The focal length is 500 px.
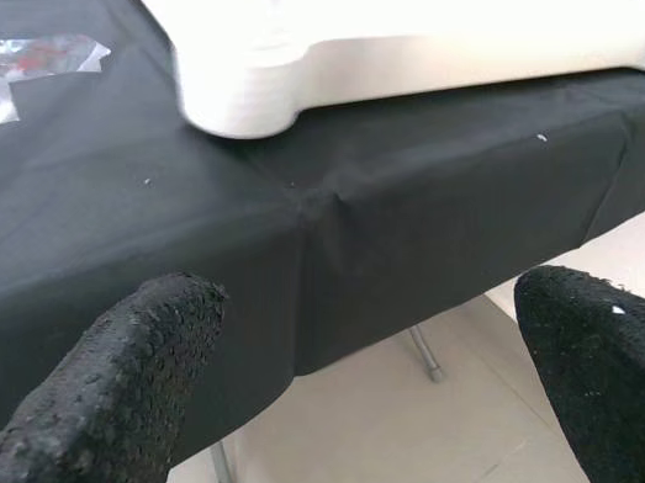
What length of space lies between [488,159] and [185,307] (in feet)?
0.663

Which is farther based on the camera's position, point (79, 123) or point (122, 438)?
point (79, 123)

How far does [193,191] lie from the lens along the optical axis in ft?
0.657

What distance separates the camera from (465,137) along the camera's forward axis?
25.7 centimetres

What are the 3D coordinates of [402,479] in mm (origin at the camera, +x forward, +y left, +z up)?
(811, -131, -389)

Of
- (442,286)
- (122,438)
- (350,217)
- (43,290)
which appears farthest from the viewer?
(442,286)

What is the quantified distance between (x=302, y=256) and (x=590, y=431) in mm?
142

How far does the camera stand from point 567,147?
0.277m

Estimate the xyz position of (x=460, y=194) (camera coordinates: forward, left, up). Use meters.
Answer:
(0.243, -0.067, 0.023)

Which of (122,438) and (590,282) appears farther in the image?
(590,282)

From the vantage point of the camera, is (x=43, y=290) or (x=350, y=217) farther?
(x=350, y=217)

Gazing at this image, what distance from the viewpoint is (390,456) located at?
2.725ft

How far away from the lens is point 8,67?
258 millimetres

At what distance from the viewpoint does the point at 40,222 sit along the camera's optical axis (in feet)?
0.580

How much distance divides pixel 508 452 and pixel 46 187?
0.870 metres

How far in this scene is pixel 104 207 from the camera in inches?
7.37

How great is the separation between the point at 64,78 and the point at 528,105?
25.3 centimetres

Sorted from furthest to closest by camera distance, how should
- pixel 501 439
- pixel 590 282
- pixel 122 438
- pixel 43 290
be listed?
pixel 501 439
pixel 43 290
pixel 590 282
pixel 122 438

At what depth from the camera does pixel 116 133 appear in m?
0.225

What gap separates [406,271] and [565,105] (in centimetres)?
14.9

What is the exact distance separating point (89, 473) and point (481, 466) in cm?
90.1

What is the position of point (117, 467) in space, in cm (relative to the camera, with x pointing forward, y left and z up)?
(6.2, 2.5, -2.8)

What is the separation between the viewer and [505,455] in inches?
33.27
